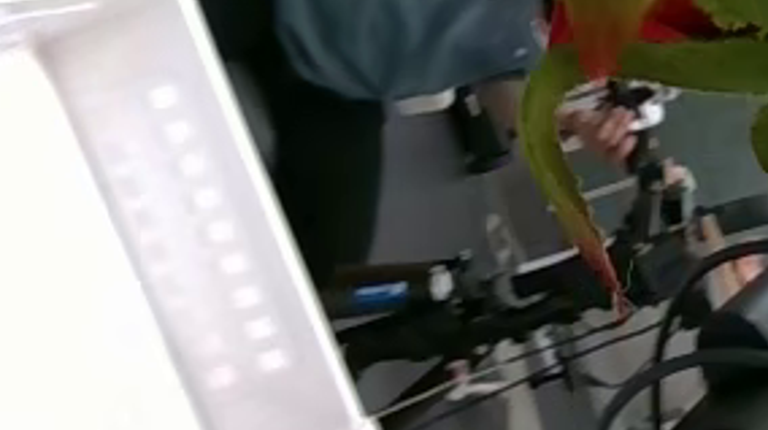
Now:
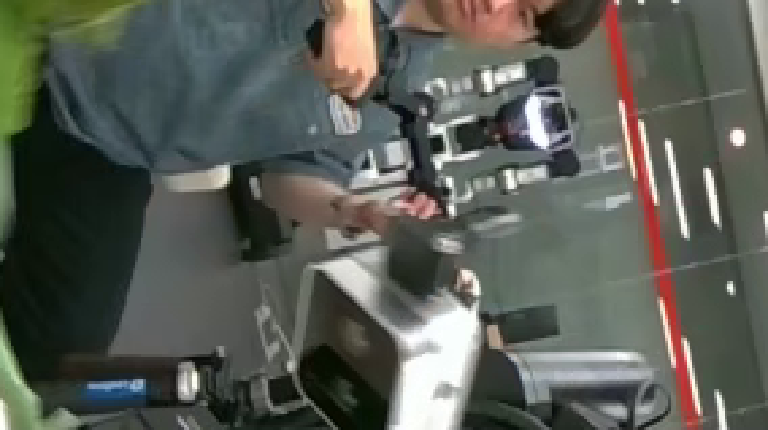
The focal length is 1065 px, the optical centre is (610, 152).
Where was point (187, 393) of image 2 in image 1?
[440, 293]
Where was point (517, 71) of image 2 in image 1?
out of view
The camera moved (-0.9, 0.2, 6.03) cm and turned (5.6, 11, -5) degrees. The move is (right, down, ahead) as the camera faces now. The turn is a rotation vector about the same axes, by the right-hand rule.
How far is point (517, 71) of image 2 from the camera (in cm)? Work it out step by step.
Match in image 1: out of view, so can't triangulate
Depth ≈ 441.4 cm
